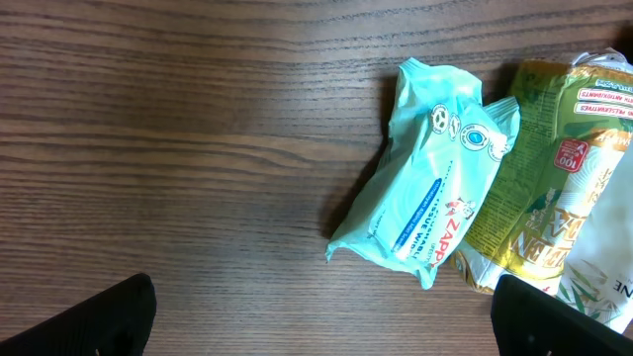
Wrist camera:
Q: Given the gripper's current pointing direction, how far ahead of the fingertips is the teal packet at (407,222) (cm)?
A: 7.7 centimeters along the approach axis.
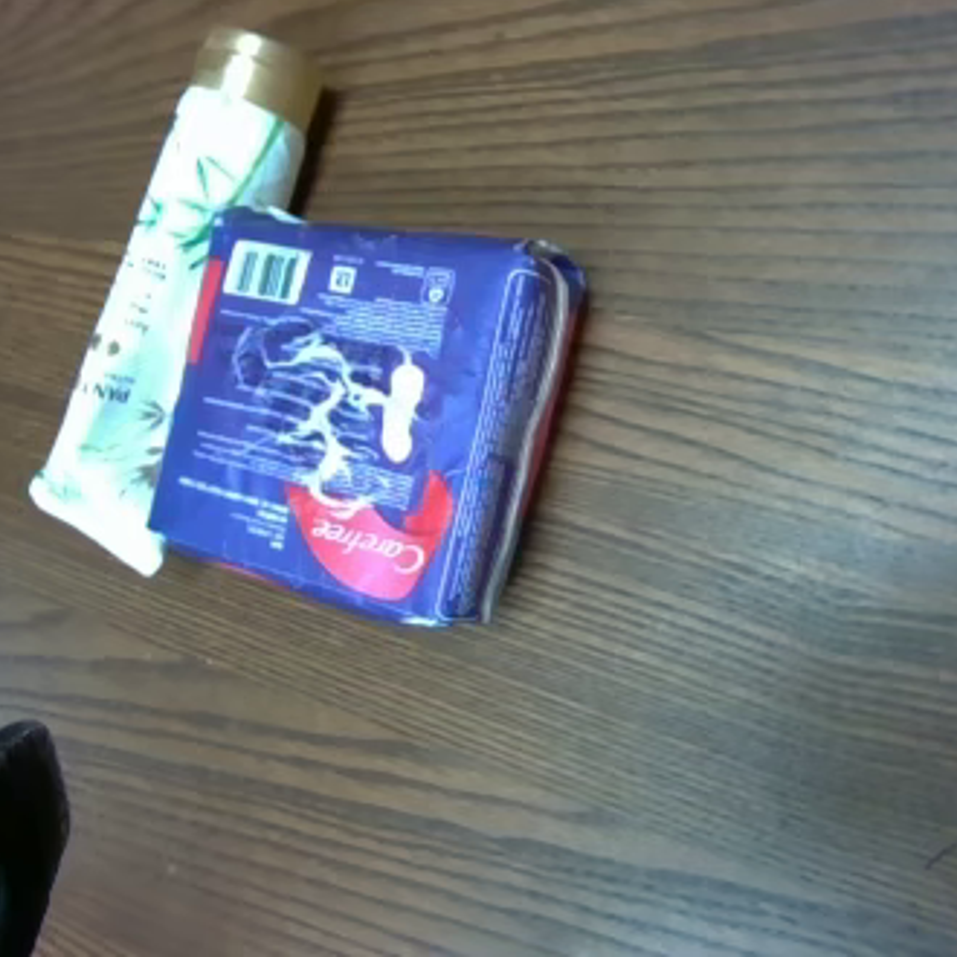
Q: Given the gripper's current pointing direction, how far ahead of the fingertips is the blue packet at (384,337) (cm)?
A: 20.7 centimeters along the approach axis.
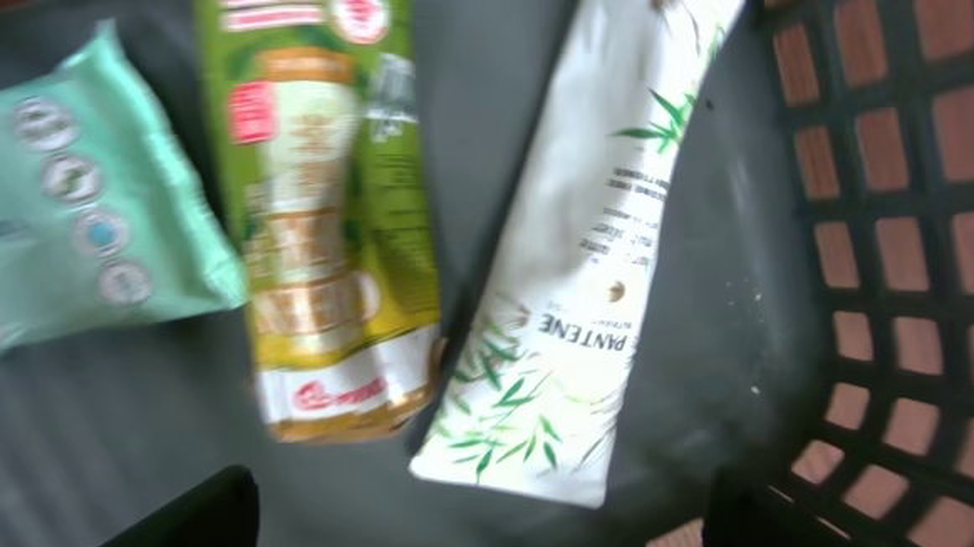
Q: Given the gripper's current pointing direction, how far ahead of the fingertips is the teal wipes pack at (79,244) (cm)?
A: 7.2 centimeters along the approach axis.
